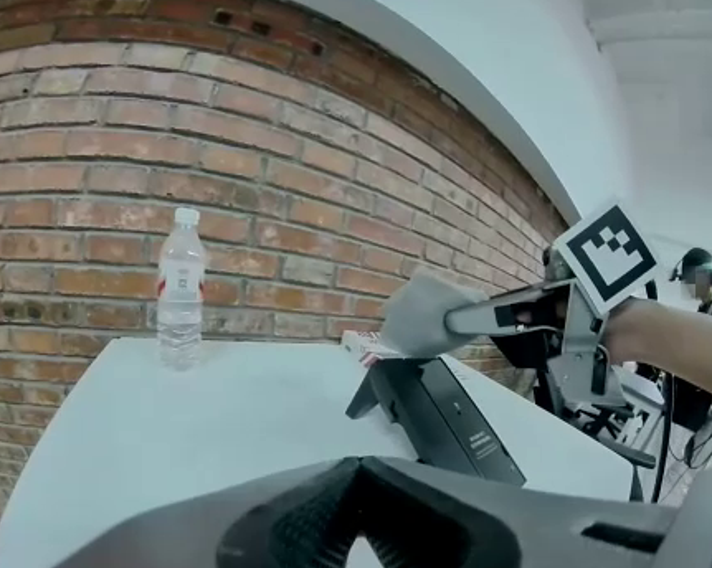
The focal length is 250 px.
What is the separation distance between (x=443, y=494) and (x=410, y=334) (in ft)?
0.75

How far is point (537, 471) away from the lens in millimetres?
229

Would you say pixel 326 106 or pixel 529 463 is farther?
pixel 326 106

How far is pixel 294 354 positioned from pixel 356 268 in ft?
0.78

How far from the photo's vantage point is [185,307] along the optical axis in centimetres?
30.2

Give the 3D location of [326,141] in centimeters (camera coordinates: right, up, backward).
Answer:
(-5.9, 29.5, -49.6)

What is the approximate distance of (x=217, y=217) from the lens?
42.1 centimetres

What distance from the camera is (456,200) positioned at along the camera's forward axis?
700mm

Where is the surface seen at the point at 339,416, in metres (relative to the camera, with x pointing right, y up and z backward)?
(-0.022, -0.176, -0.300)

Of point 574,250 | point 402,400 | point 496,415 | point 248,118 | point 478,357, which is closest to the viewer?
point 574,250

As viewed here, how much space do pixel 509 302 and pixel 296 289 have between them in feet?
1.35

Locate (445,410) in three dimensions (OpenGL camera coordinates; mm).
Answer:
(97, -133, -236)

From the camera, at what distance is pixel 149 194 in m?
0.36

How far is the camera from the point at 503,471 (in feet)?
0.62

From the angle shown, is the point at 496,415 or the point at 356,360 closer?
the point at 496,415

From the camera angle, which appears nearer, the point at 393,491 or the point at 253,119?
the point at 393,491

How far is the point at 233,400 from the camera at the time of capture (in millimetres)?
281

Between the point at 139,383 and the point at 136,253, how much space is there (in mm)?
234

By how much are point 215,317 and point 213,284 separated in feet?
0.21

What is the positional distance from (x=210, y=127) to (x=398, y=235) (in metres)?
0.46

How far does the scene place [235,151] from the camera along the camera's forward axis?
0.42 metres

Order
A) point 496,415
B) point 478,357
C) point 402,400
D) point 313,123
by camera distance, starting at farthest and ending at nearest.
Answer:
point 478,357 > point 313,123 > point 496,415 > point 402,400

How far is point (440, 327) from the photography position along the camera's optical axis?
0.26 metres
